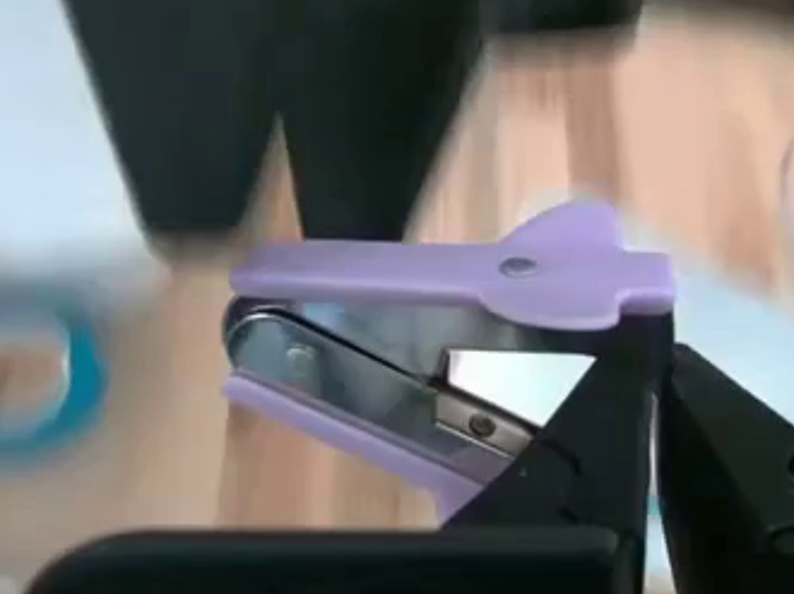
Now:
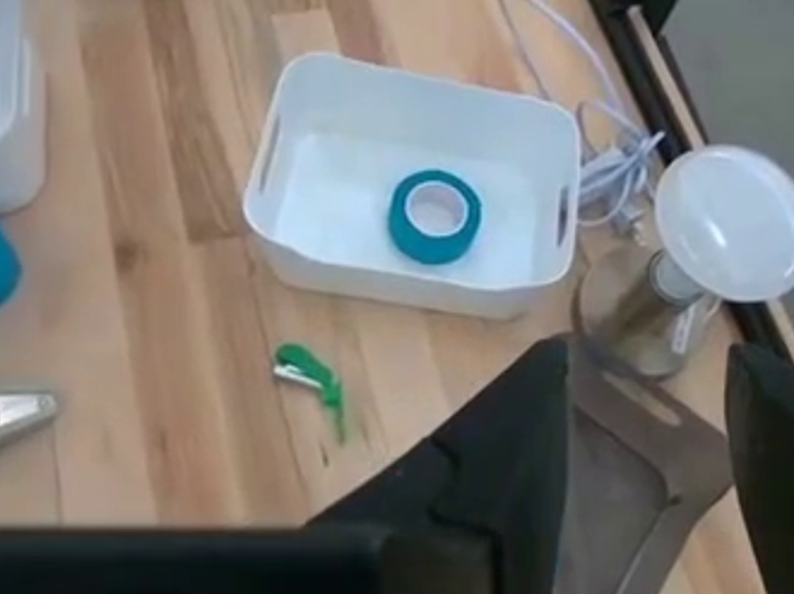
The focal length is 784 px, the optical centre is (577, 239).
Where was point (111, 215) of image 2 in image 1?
hidden
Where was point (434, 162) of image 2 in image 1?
hidden
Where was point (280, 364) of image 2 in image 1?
out of view
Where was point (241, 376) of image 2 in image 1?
out of view
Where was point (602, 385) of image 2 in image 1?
out of view
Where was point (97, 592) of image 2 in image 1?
on the gripper
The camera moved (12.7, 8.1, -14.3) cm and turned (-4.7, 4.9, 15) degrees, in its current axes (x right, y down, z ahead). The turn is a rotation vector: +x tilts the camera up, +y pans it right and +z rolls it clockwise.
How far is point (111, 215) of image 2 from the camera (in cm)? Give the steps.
In image 1: hidden, so can't triangulate
Depth: about 50.2 cm
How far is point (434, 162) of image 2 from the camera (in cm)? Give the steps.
In image 1: hidden, so can't triangulate
Depth: about 57.8 cm
